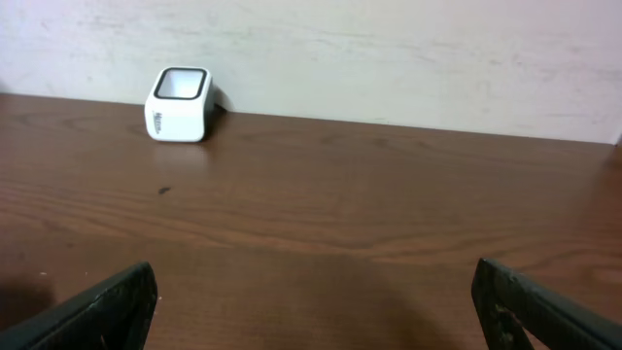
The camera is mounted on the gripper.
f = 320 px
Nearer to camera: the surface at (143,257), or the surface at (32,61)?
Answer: surface at (143,257)
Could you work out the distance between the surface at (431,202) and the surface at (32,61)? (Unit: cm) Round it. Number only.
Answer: 74
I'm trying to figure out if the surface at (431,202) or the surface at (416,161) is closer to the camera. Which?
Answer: surface at (431,202)
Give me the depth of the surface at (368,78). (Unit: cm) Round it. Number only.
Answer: 56
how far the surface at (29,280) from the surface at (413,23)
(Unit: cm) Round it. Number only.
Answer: 58
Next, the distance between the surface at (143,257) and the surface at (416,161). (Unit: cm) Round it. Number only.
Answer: 39
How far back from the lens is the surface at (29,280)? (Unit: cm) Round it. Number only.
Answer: 27
